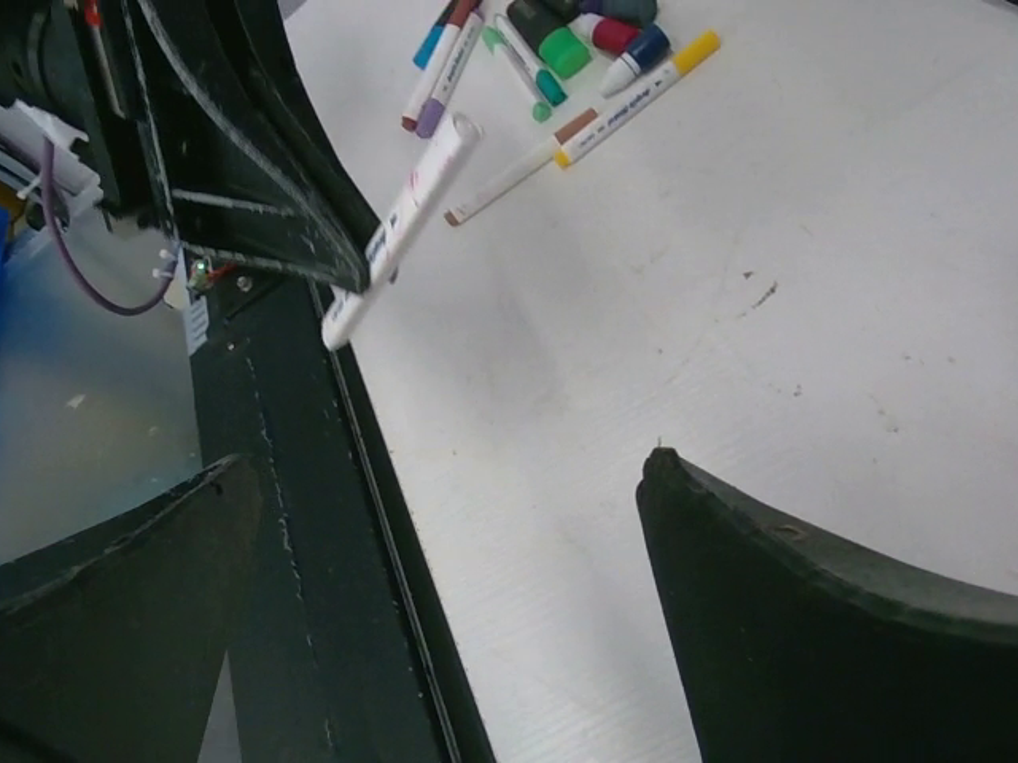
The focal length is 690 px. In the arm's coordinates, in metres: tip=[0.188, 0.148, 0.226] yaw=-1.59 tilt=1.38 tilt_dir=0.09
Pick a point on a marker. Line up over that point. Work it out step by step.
Marker: at (648, 88)
Where the gripper would land: (686, 606)
Gap right in the image ≈ 0.026 m (measured in the arm's xy plane; from this camera angle, the point appears left of the landing spot)
Gap up in the image ≈ 0.317 m
Image right, in the arm's axes = (cos(yaw), sin(yaw)) = (cos(-1.59), sin(-1.59)) = (-0.019, -1.000)
Image up, in the arm's axes = (-sin(yaw), cos(yaw)) = (1.000, -0.019)
Move = gap right × image right + gap up × image up = 0.026 × (-0.019, -1.000) + 0.317 × (1.000, -0.019) = (0.317, -0.032) m
Goal = tip + move = (0.188, 0.148) + (0.317, -0.032) = (0.505, 0.116) m
Length of the move = √(0.317² + (-0.032)²) = 0.319 m
Lined up before moving (within 0.02 m)? 0.319 ≥ 0.02, so no
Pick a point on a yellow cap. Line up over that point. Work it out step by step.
Yellow cap: at (703, 46)
Where the gripper would land: (686, 606)
Gap right in the image ≈ 0.064 m
Gap up in the image ≈ 0.329 m
Image right, in the arm's axes = (cos(yaw), sin(yaw)) = (cos(-1.59), sin(-1.59)) = (-0.019, -1.000)
Image up, in the arm's axes = (-sin(yaw), cos(yaw)) = (1.000, -0.019)
Move = gap right × image right + gap up × image up = 0.064 × (-0.019, -1.000) + 0.329 × (1.000, -0.019) = (0.328, -0.070) m
Goal = tip + move = (0.188, 0.148) + (0.328, -0.070) = (0.516, 0.078) m
Length of the move = √(0.328² + (-0.070)²) = 0.335 m
Lined up before moving (within 0.02 m)? 0.335 ≥ 0.02, so no
